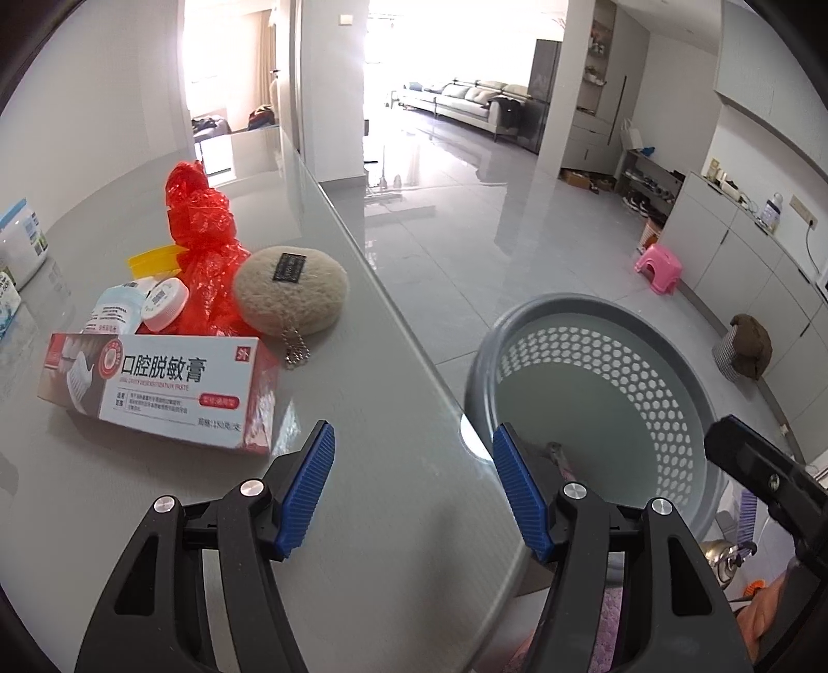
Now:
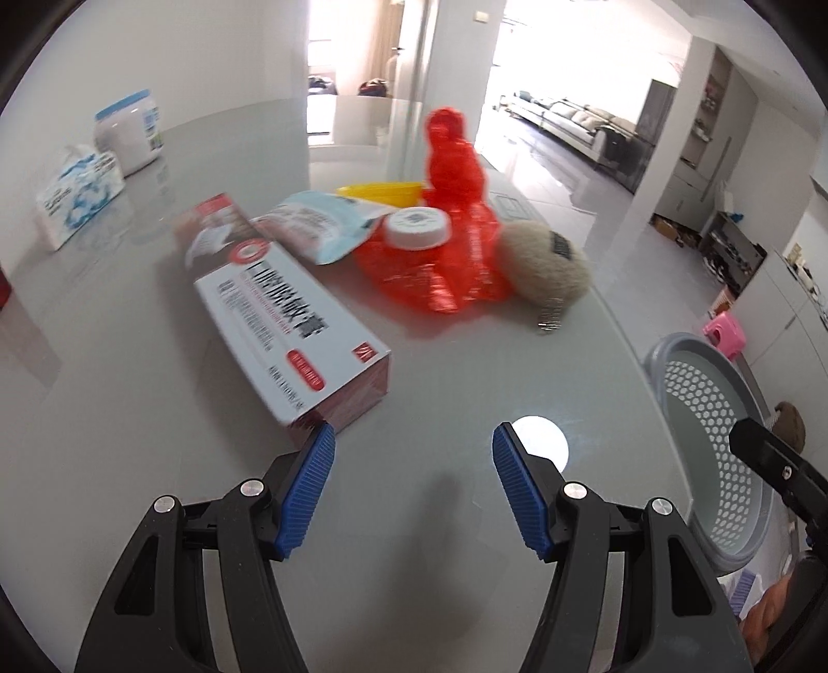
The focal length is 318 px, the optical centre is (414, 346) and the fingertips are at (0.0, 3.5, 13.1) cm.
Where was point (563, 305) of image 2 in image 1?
[303, 332]
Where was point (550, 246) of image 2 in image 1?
[275, 274]
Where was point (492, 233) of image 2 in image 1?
[228, 277]
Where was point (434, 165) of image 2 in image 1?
[175, 227]
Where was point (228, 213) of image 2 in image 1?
[71, 343]
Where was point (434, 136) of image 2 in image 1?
[175, 195]
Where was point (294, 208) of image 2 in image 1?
[99, 310]
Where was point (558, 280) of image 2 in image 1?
[284, 310]
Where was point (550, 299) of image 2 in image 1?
[285, 331]
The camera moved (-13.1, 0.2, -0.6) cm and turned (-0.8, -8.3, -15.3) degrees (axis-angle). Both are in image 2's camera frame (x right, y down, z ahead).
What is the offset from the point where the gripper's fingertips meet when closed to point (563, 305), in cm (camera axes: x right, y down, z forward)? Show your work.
Match in image 1: (303, 332)
Lens distortion: too large to triangulate
Depth by eye ≈ 19.5 cm
Right of the camera ≈ 9.9 cm
Down from the camera ≈ -2.7 cm
From the fingertips = (right, down, depth) − fingertips = (9.9, -2.7, 19.5) − (0.0, 3.5, 13.1) = (9.9, -6.2, 6.4) cm
Would the fingertips close on that exact spot? no
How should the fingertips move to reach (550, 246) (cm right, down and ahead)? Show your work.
Match in image 1: (275, 274)
Lens distortion: too large to triangulate
Depth by eye ≈ 18.3 cm
Right of the camera ≈ 8.7 cm
Down from the camera ≈ -6.4 cm
From the fingertips = (right, down, depth) − fingertips = (8.7, -6.4, 18.3) − (0.0, 3.5, 13.1) = (8.7, -9.9, 5.2) cm
Would the fingertips close on that exact spot? no
